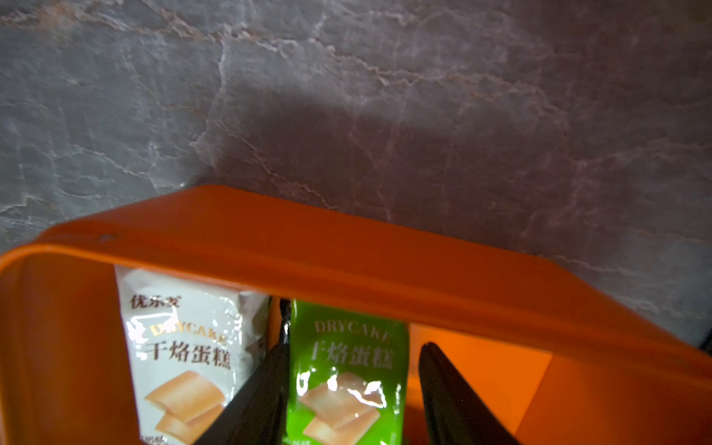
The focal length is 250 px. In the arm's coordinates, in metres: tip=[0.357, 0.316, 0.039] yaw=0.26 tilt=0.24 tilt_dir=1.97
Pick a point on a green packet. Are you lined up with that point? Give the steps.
Green packet: pixel (347, 348)
Spot straight below the gripper: (353, 361)
Error right in the picture ≈ -0.002 m
Error up in the picture ≈ 0.011 m
Picture right, in the arm's axes = (cos(yaw), sin(yaw)) = (cos(0.26), sin(0.26)) = (0.966, 0.257)
Picture up, in the arm's axes = (-sin(yaw), cos(yaw)) = (-0.257, 0.966)
Move = error right × picture right + error up × picture up = -0.002 × (0.966, 0.257) + 0.011 × (-0.257, 0.966) = (-0.005, 0.010) m
Target = tip + move = (0.357, 0.316) + (-0.005, 0.010) = (0.352, 0.326) m
Distance to move = √((-0.005)² + 0.010²) = 0.011 m
Lined up (within 0.02 m)? 0.011 < 0.02, so yes
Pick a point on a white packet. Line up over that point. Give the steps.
White packet: pixel (194, 326)
Spot straight below the gripper: (353, 361)
Error right in the picture ≈ -0.056 m
Error up in the picture ≈ 0.017 m
Picture right, in the arm's axes = (cos(yaw), sin(yaw)) = (cos(0.26), sin(0.26)) = (0.966, 0.257)
Picture up, in the arm's axes = (-sin(yaw), cos(yaw)) = (-0.257, 0.966)
Move = error right × picture right + error up × picture up = -0.056 × (0.966, 0.257) + 0.017 × (-0.257, 0.966) = (-0.058, 0.002) m
Target = tip + move = (0.357, 0.316) + (-0.058, 0.002) = (0.299, 0.318) m
Distance to move = √((-0.058)² + 0.002²) = 0.058 m
Lined up before the move (within 0.02 m)? 0.058 ≥ 0.02, so no
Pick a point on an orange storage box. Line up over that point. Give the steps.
Orange storage box: pixel (579, 374)
Spot straight below the gripper: (353, 361)
Error right in the picture ≈ 0.095 m
Error up in the picture ≈ -0.013 m
Picture right, in the arm's axes = (cos(yaw), sin(yaw)) = (cos(0.26), sin(0.26)) = (0.966, 0.257)
Picture up, in the arm's axes = (-sin(yaw), cos(yaw)) = (-0.257, 0.966)
Move = error right × picture right + error up × picture up = 0.095 × (0.966, 0.257) + (-0.013) × (-0.257, 0.966) = (0.095, 0.012) m
Target = tip + move = (0.357, 0.316) + (0.095, 0.012) = (0.452, 0.328) m
Distance to move = √(0.095² + 0.012²) = 0.096 m
Lined up before the move (within 0.02 m)? 0.096 ≥ 0.02, so no
